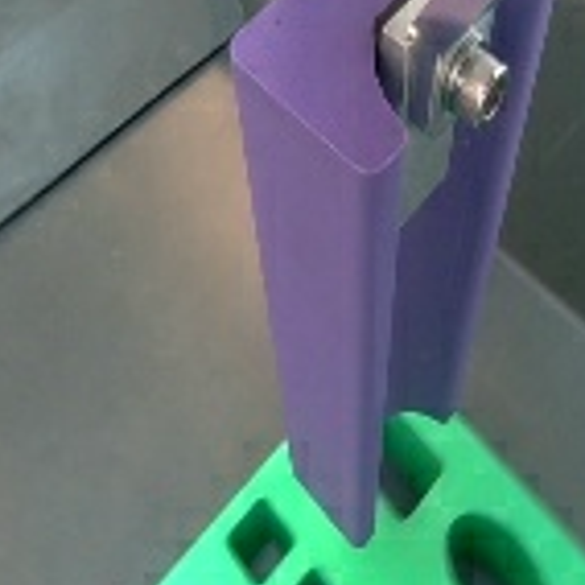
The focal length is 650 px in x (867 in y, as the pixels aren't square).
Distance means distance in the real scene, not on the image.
The distance of pixel [529, 298] from pixel [294, 541] is about 214 millimetres.
The estimated depth of pixel [500, 343] from the camera is 421 millimetres.
Pixel [426, 385] and pixel [479, 459] sit about 132 millimetres from each other.
The direct distance between pixel [100, 187] and pixel [500, 343] works out to 314 millimetres.
Comparing pixel [294, 541] and pixel [517, 364], the more distant object is pixel [517, 364].
Relative to the camera, pixel [529, 298] sits at a depth of 436 millimetres.
